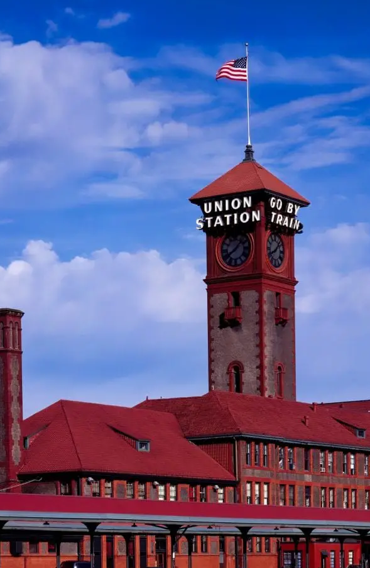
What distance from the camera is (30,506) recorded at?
69.9m

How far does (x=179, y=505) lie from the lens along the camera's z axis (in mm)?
79199

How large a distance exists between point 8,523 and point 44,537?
14.8ft

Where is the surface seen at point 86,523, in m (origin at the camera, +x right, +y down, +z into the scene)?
(-5.02, 12.19, 73.48)

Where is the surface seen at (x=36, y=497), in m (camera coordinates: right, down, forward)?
(-7.21, 10.40, 70.24)

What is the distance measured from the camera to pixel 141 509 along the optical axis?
7702cm

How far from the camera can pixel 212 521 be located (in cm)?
7944

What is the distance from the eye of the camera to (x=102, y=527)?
258 feet

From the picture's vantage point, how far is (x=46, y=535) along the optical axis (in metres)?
78.9

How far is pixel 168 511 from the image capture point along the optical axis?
78829mm

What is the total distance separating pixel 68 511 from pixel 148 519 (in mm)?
5702

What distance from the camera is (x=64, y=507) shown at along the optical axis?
236 feet

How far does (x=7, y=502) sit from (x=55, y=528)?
5.99m

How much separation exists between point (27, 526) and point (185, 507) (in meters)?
9.74

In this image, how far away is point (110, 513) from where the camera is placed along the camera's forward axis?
244 ft

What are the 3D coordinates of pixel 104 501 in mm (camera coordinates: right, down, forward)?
(-4145, 11220, 74470)
